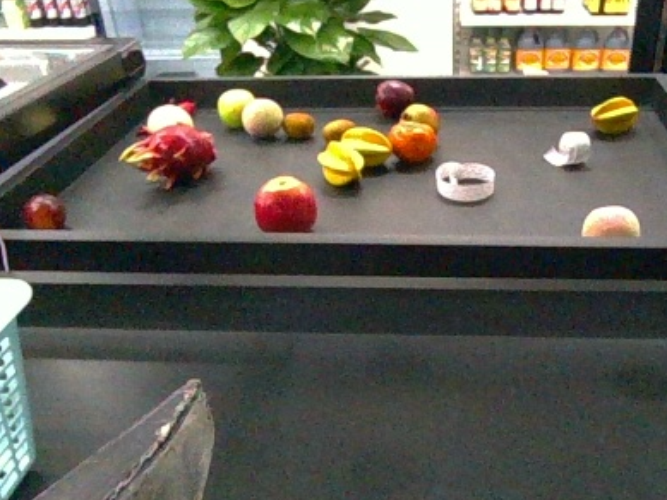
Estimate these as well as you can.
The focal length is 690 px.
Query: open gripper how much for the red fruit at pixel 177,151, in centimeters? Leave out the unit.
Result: 9.1
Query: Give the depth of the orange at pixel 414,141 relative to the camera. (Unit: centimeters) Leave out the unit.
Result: 122.9
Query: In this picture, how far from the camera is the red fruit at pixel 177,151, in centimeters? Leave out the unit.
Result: 116.4
